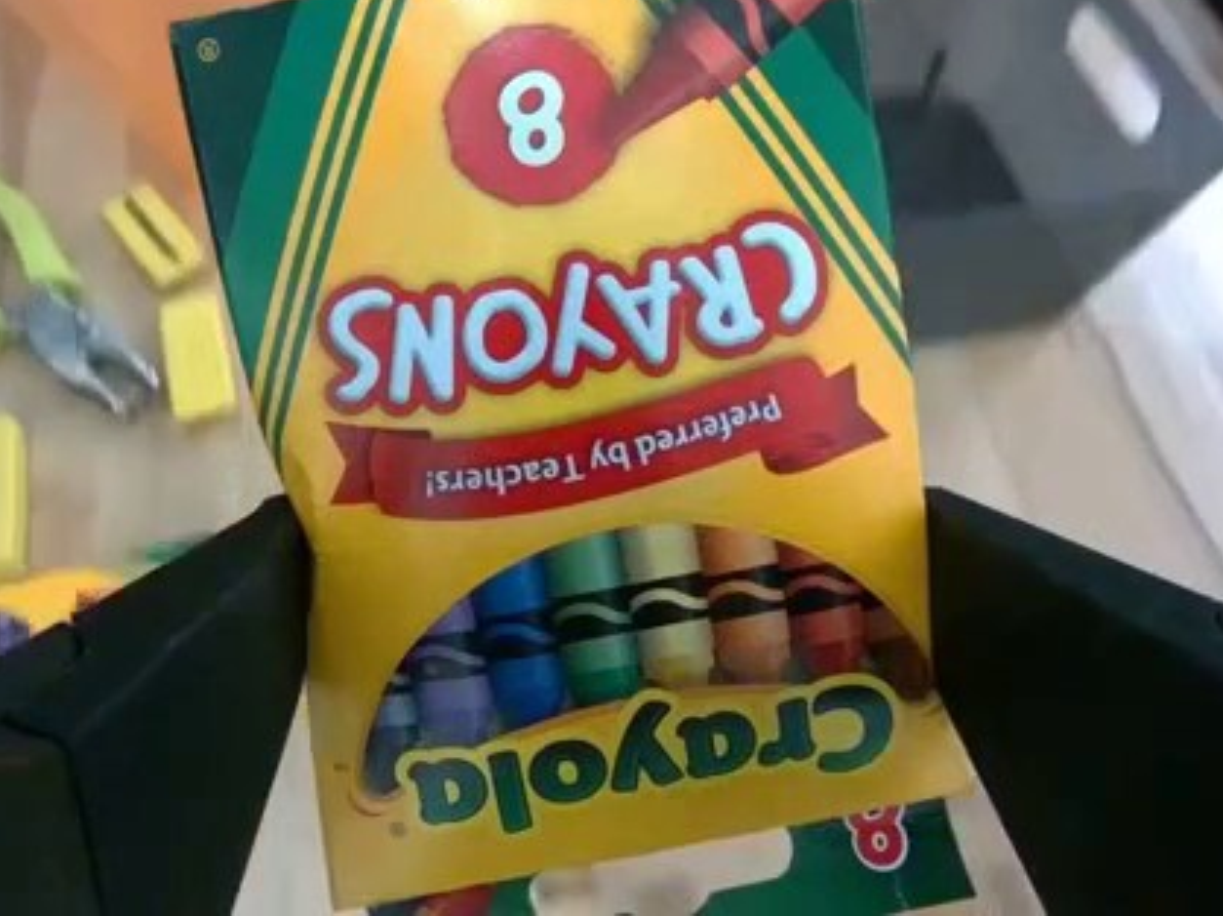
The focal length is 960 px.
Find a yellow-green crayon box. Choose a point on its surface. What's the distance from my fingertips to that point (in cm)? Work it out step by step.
Where the fingertips would meet: at (632, 546), depth ≈ 10.9 cm
Yellow-green crayon box: at (539, 156), depth ≈ 9.6 cm
Ahead = object depth - fingertip depth = 9.6 - 10.9 = -1.3 cm
Right of the fingertips ≈ -1.1 cm
Down from the fingertips ≈ -4.1 cm
Total distance = √(ahead² + right² + down²) = √((-1.3)² + (-1.1)² + (-4.1)²) = 4.4 cm
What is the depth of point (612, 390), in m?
0.10
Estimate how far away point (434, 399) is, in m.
0.10
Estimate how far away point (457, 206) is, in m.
0.10
